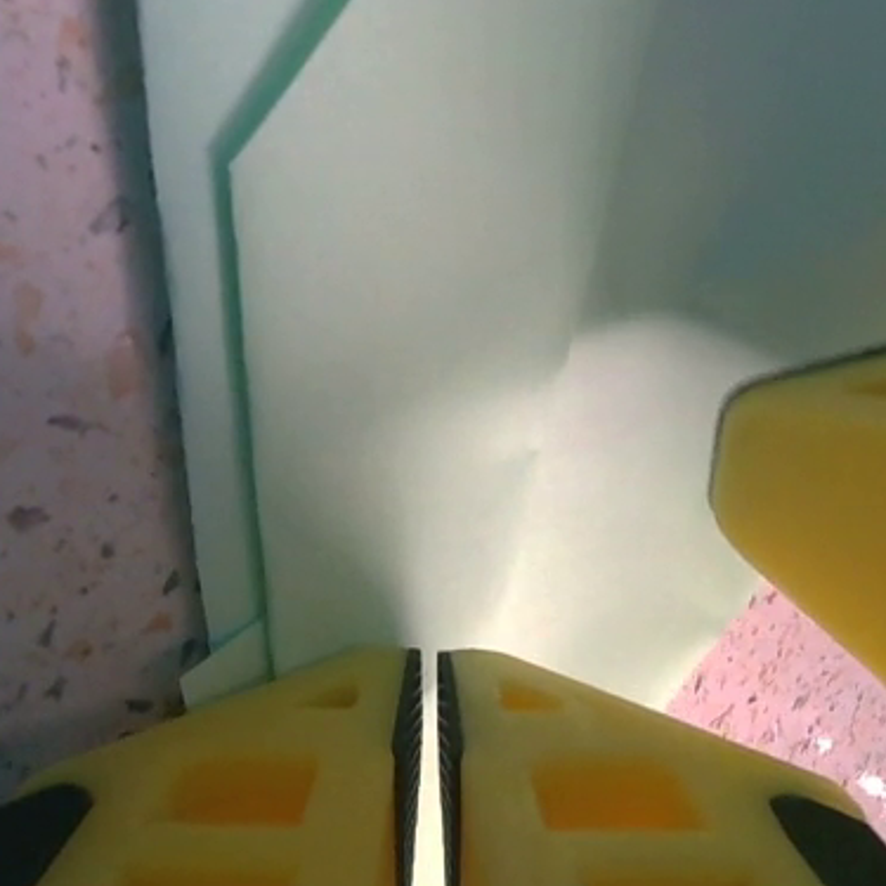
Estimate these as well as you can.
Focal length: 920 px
Which way is the paper at <556, 140>, left or right of the gripper jaws?
right
In the robot's wrist image, does the tool tip move up or down to aim at the paper at <556, 140>?
up
The paper at <556, 140>: still ahead of the fingertips after they advance 1.3 cm in the direction they face?
Yes.
